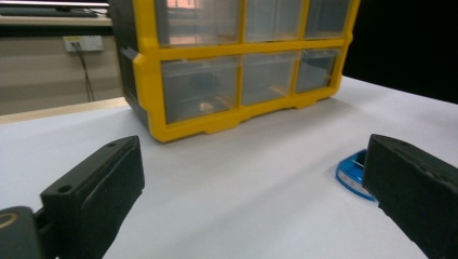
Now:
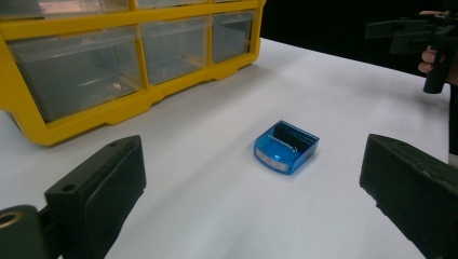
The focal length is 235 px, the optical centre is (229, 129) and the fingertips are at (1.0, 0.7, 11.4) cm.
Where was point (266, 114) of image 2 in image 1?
[347, 143]
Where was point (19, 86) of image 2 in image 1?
[158, 94]
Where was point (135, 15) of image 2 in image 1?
[242, 47]
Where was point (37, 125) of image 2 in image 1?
[160, 124]
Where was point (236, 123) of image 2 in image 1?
[316, 147]
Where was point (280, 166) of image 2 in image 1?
[364, 190]
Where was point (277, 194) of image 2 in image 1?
[360, 216]
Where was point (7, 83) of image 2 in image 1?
[152, 90]
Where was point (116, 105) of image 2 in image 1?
[213, 118]
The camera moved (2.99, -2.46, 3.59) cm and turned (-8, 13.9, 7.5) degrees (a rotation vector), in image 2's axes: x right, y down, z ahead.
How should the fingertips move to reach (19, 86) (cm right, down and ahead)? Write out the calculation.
Match in image 1: (158, 94)
Lens distortion: small
Corrected for the turn = (158, 94) rotated by (8, -13.9, -7.5) degrees = (79, 68)
Shift in x = 79 - 19 = 60 px
Pixels from centre = 79 - 229 = -150 px
Depth = (focal length * move right - pixels from centre * move ahead) / shift = (235 * 2.99 - (-150) * 3.59) / 60 = (702.65 - (-538.5)) / 60 = 1241.15 / 60 = 20.7 cm
Right of the camera = (x - centre x) * depth / focal length = (19 - 229) * 20.7 / 235 = -18.5 cm
Down from the camera = (y - centre y) * depth / focal length = (86 - 129) * 20.7 / 235 = -3.8 cm
Offset = (right, down, depth) - fingertips = (-18.5, -3.8, 20.7) - (1.0, 0.7, 11.4) = (-19.5, -4.5, 9.3) cm
Would closing now pinch that exact spot? no
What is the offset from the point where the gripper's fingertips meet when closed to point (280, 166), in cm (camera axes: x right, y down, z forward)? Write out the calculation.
Match in image 1: (364, 190)
Lens distortion: small
Corrected for the turn = (364, 190) rotated by (8, -13.9, -7.5) degrees = (298, 139)
Shift in y = 139 - 166 = -27 px
Pixels from centre = 139 - 129 = 10 px
Depth = (focal length * move down - pixels from centre * move ahead) / shift = (235 * (-2.46) - 10 * 3.59) / (-27) = (-578.1 - 35.9) / (-27) = -614 / (-27) = 22.7 cm
Right of the camera = (x - centre x) * depth / focal length = (280 - 229) * 22.7 / 235 = 4.9 cm
Down from the camera = (y - centre y) * depth / focal length = (166 - 129) * 22.7 / 235 = 3.6 cm
Offset = (right, down, depth) - fingertips = (4.9, 3.6, 22.7) - (1.0, 0.7, 11.4) = (3.9, 2.9, 11.3) cm
Would closing now pinch that exact spot? no
